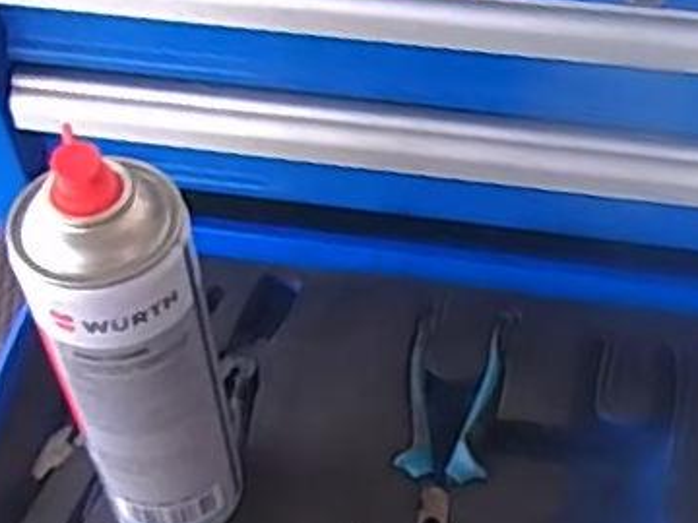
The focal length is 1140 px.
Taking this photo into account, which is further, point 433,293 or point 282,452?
point 433,293

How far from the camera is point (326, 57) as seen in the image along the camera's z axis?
62.5cm

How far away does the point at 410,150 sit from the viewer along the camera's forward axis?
662 mm

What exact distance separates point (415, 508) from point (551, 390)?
0.101 meters

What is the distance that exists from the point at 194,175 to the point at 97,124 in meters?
0.060

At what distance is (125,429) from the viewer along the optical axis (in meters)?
0.463

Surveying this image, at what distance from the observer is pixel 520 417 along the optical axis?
578 mm

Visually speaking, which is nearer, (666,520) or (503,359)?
(666,520)

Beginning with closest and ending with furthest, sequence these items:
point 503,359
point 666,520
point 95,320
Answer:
point 95,320, point 666,520, point 503,359

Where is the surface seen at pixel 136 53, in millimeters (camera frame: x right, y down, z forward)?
(-109, -107, 597)

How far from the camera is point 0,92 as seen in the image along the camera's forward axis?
581mm

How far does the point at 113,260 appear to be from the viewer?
404 mm

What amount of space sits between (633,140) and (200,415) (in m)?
0.322

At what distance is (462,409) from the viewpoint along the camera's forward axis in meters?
0.579

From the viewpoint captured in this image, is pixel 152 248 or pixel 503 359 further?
pixel 503 359

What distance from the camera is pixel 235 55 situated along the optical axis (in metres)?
0.617

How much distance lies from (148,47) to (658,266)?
0.350 meters

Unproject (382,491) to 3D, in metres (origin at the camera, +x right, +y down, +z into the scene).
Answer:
(0.017, 0.113, 0.550)

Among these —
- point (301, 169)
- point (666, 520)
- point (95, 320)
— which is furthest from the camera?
point (301, 169)

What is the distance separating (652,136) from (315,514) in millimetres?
293

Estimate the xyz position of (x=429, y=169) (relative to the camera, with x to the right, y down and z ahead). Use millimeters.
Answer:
(47, -53, 673)

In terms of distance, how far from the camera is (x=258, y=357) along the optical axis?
23.92 inches

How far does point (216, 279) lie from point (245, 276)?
19mm
